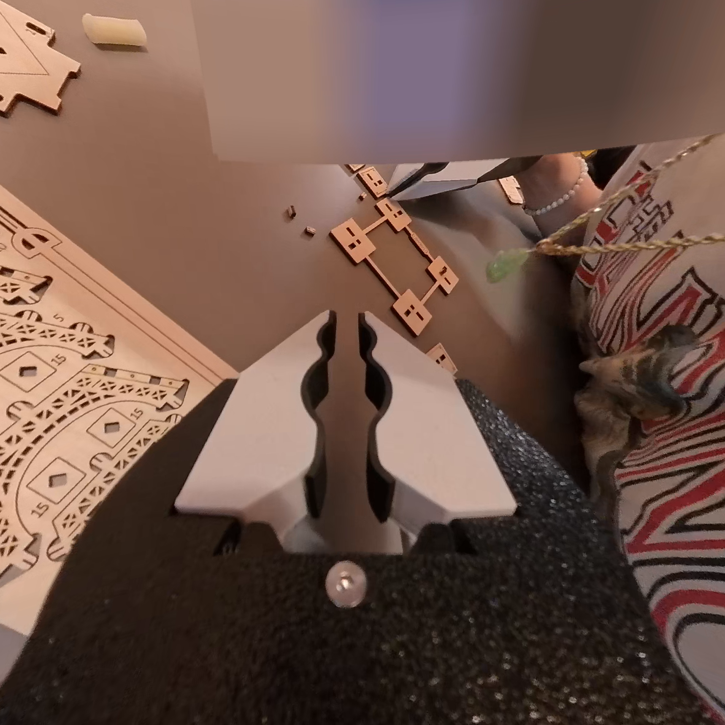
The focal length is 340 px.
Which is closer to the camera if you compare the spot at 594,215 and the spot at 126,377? the spot at 126,377
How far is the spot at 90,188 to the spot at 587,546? 193 mm
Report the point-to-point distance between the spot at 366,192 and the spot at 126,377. 200 mm
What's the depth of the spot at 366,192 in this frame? 242 mm
